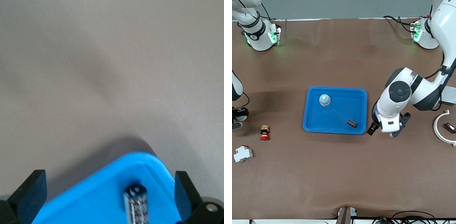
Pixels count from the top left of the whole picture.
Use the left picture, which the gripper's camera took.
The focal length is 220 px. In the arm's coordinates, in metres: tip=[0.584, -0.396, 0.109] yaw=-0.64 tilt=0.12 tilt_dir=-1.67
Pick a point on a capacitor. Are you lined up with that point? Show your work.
Capacitor: at (136, 206)
Going straight down, the gripper lands at: (110, 132)
Error right in the image ≈ 0.029 m
Error up in the image ≈ -0.086 m
Image right, in the arm's axes = (cos(yaw), sin(yaw)) = (cos(-0.64), sin(-0.64)) = (0.802, -0.597)
Image up, in the arm's axes = (-sin(yaw), cos(yaw)) = (0.597, 0.802)
Move = error right × image right + error up × image up = 0.029 × (0.802, -0.597) + (-0.086) × (0.597, 0.802) = (-0.028, -0.086) m
Target = tip + move = (0.584, -0.396) + (-0.028, -0.086) = (0.556, -0.482) m
Length of the move = √((-0.028)² + (-0.086)²) = 0.090 m
Lined up (within 0.02 m)? 0.090 ≥ 0.02, so no
